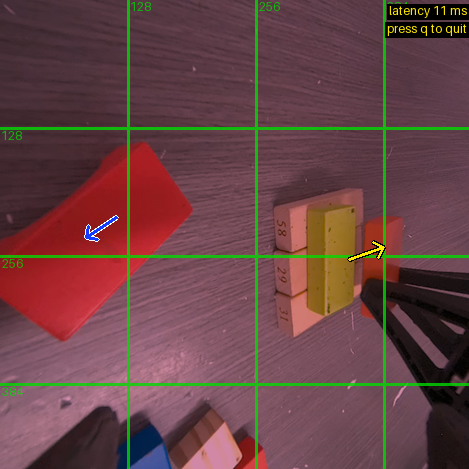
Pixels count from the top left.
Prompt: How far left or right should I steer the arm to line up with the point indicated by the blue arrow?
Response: Roughly 5.6cm left for the point indicated by the blue arrow.

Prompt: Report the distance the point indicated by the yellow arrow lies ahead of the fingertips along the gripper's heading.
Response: Roughly 10.5cm.

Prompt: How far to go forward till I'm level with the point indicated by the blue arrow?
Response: Looks like 3.0cm.

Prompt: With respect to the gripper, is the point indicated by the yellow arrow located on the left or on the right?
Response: The point indicated by the yellow arrow? right.

